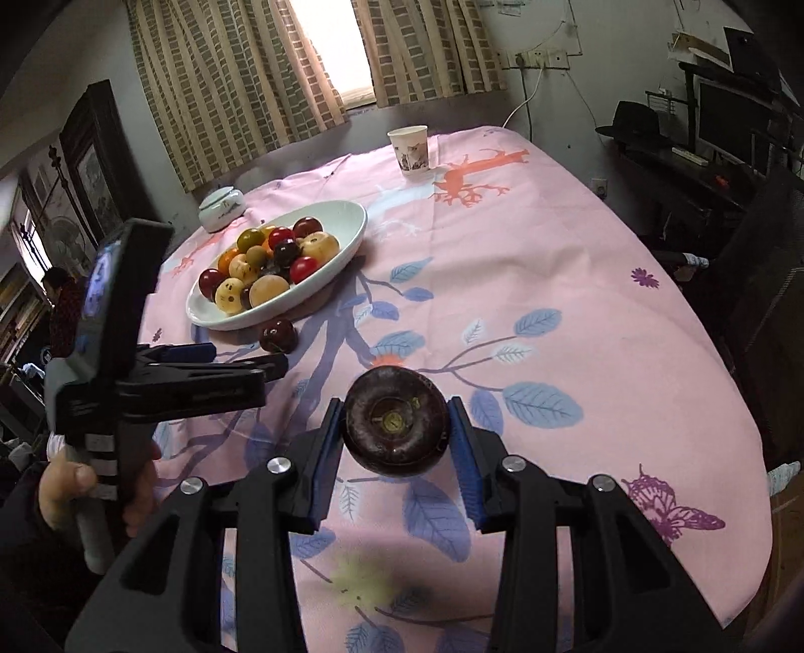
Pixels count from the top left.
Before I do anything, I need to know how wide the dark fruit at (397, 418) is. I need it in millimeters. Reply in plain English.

Just about 38 mm.

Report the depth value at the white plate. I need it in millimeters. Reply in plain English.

Its depth is about 397 mm.

